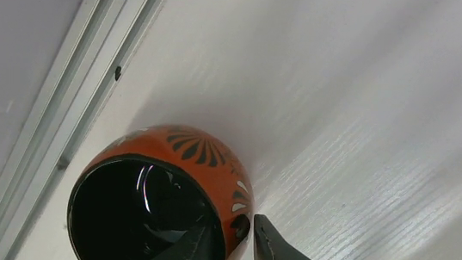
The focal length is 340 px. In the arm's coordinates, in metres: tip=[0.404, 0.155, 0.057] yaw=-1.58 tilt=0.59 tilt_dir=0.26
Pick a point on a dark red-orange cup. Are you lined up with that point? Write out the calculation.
Dark red-orange cup: at (183, 158)
Spot straight below the gripper: (232, 223)
Error right in the image ~ -0.016 m
Error up in the image ~ 0.033 m
Image right, in the arm's axes = (cos(yaw), sin(yaw)) = (cos(-1.58), sin(-1.58)) = (-0.009, -1.000)
Image up, in the arm's axes = (-sin(yaw), cos(yaw)) = (1.000, -0.009)
Move = error right * image right + error up * image up = -0.016 * (-0.009, -1.000) + 0.033 * (1.000, -0.009) = (0.033, 0.016) m
Target = tip + move = (0.404, 0.155) + (0.033, 0.016) = (0.437, 0.171) m
Length of the move = sqrt(0.033**2 + 0.016**2) = 0.037 m
Lined up (within 0.02 m)? 0.037 >= 0.02, so no
